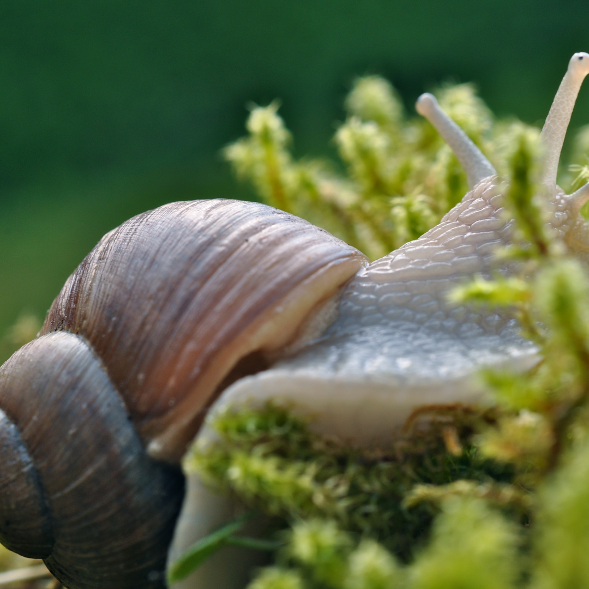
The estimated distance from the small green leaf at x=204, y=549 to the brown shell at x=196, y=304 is two centimetres.
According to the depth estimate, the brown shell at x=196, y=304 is eight centimetres from the camera.
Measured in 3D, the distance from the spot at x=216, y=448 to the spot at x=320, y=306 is two centimetres.
